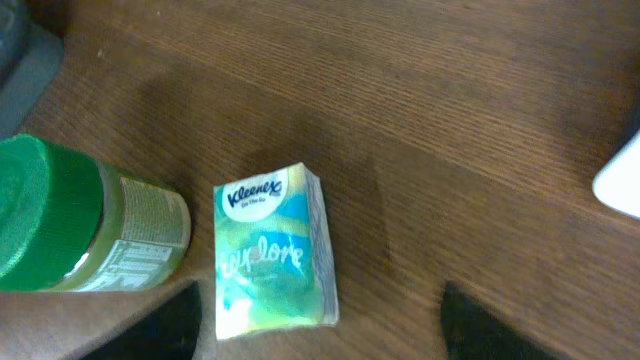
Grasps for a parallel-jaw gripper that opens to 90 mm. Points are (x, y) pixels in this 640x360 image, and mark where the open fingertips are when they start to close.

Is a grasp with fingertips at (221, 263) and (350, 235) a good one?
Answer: Yes

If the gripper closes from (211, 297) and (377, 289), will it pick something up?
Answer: Yes

